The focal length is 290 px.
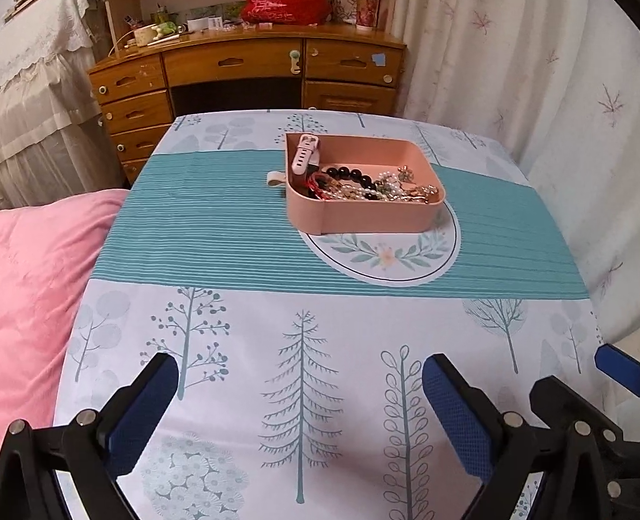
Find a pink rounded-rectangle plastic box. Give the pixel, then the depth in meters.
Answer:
[365, 218], 0.296 meters

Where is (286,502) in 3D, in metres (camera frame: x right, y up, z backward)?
(-0.021, -0.179, -0.159)

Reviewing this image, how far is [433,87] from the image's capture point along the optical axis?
718 mm

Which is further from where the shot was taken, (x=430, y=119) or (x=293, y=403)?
(x=430, y=119)

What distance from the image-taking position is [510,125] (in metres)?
0.485

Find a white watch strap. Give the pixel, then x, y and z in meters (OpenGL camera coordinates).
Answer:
(305, 155), at (-0.015, 0.116, -0.309)

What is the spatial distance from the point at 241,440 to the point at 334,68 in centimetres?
104.2

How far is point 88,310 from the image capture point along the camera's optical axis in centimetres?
23.0

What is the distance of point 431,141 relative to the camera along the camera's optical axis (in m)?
0.459

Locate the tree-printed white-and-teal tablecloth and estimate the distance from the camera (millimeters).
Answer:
(214, 233), 300 millimeters

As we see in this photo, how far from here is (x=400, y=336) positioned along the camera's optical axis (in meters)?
0.248

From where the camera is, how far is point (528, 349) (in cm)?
24.4

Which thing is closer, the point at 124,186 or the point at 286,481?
the point at 286,481

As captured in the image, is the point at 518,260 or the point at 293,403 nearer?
the point at 293,403

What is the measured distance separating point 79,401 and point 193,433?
0.407ft

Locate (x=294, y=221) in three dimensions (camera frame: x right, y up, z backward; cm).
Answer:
(-2.6, 4.1, -30.3)

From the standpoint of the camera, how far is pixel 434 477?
174 millimetres

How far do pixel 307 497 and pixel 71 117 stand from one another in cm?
137.5

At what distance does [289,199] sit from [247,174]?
0.111 metres

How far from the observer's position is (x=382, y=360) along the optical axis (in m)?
0.234
